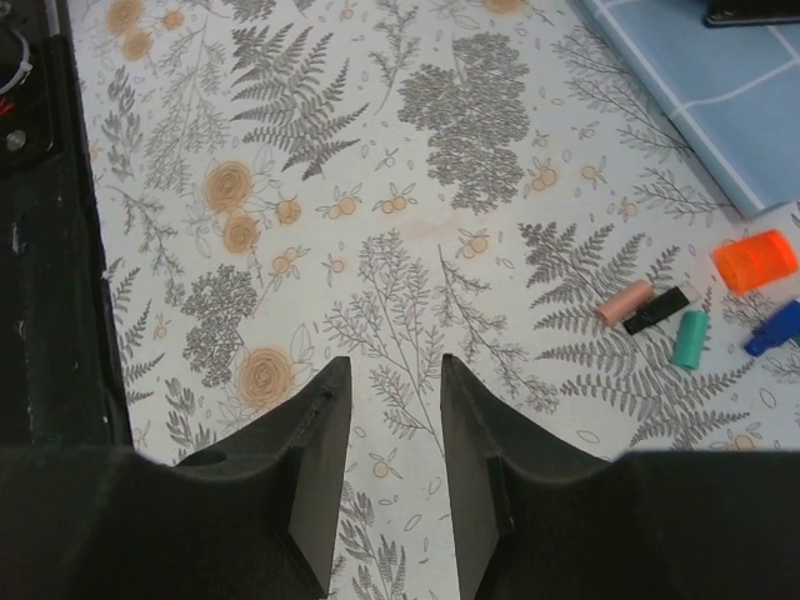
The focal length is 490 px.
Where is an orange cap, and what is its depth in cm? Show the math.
Position in the image: (748, 263)
Endpoints: (747, 239), (764, 283)
Size in the image = sqrt((764 - 747)^2 + (283 - 239)^2) = 47 px
Actual size: about 2.5 cm
Distance = focal length * actual size / size in the image = 490 * 2.5 / 47 = 26.1 cm
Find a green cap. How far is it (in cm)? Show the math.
Position in the image: (690, 343)
Endpoints: (683, 366), (698, 312)
Size in the image = sqrt((698 - 683)^2 + (366 - 312)^2) = 56 px
Actual size: about 3.0 cm
Distance = focal length * actual size / size in the image = 490 * 3.0 / 56 = 26.2 cm
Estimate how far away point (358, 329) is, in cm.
31.5
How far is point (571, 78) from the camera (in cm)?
31.4
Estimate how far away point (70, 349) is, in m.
0.369
